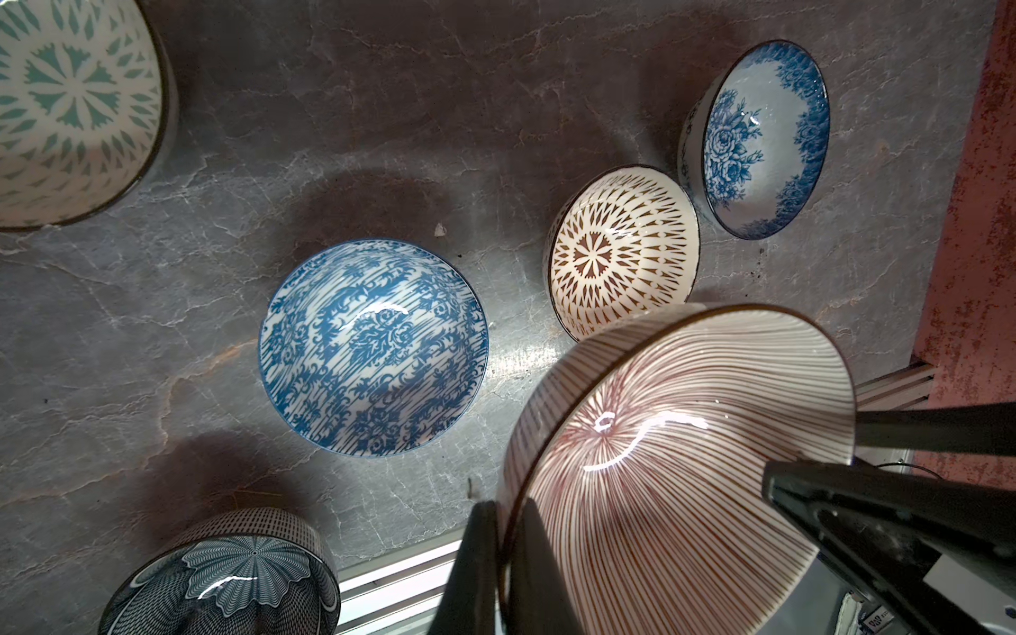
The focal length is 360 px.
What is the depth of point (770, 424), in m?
0.124
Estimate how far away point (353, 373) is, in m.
0.233
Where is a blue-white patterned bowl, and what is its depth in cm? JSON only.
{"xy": [375, 323], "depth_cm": 23.6}
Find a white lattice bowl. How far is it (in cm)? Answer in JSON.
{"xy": [622, 241], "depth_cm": 27.2}
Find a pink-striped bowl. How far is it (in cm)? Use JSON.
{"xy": [693, 393], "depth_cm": 13.2}
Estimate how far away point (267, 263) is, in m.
0.216
